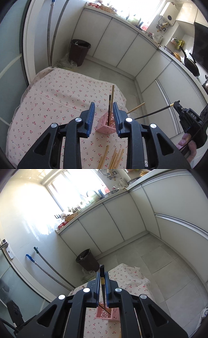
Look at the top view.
the bench at 54,98 camera distance: 338 mm
the pink holder at 106,125 depth (from camera): 267 mm
estimated depth of the point at 117,145: 309 mm
camera-nearest of the point at 103,102 and the point at 124,146: the point at 124,146
line length the bench at 54,98 to the pink holder at 106,125: 273 mm
the point at 48,69 z distance from camera: 451 mm
